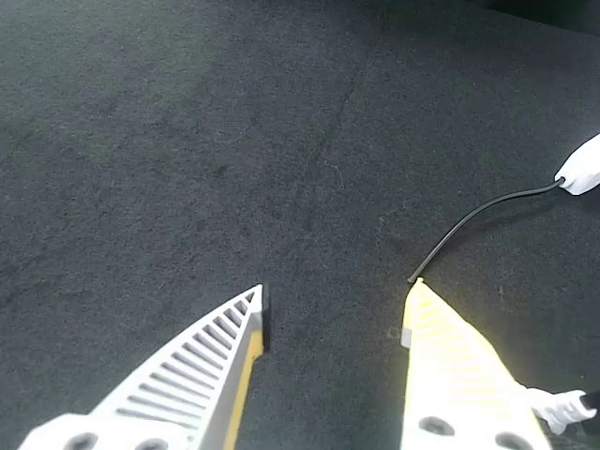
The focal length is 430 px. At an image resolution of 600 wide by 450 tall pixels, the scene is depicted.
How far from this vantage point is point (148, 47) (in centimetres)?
31.1

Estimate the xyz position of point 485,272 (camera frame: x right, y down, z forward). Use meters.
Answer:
(0.110, 0.030, 0.242)

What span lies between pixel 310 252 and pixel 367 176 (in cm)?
6.6

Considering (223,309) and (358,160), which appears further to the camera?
(358,160)

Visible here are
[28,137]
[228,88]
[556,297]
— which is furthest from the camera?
[228,88]

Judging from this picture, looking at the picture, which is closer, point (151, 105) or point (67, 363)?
point (67, 363)

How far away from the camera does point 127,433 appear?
0.07m

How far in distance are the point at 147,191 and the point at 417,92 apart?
0.661 ft

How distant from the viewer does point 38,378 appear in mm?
196

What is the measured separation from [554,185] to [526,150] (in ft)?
0.11

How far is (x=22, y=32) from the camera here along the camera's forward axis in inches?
12.23

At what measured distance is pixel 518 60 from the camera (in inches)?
13.33

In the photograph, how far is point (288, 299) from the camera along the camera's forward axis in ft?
0.73

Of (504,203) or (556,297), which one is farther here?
(504,203)

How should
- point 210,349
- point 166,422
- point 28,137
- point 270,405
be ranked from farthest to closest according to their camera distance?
point 28,137 > point 270,405 > point 210,349 > point 166,422

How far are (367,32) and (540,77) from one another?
0.451 ft

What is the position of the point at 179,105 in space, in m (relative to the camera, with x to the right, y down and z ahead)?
(-0.074, -0.076, 0.285)

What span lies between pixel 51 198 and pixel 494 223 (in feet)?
0.85

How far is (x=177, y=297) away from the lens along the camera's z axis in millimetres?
220

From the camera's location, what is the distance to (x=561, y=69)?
33.7 centimetres

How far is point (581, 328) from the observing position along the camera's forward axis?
23.0 centimetres

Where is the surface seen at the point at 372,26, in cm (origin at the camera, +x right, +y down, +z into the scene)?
(6.7, -15.6, 34.5)
